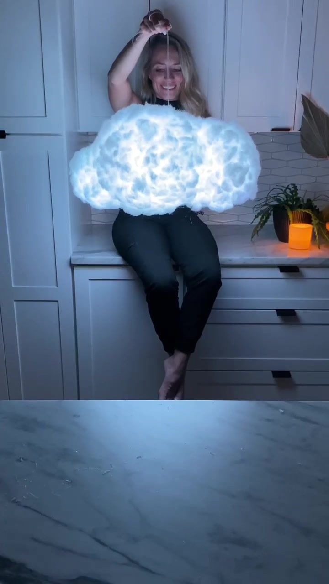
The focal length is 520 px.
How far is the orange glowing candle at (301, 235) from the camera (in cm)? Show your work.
Edge pixels: (300, 223), (300, 250)
True size ≈ 11.3 cm
Size in pixels = 250 - 223 = 27 px
Depth = focal length · true size / size in pixels = 520 · 11.3 / 27 = 217.6 cm
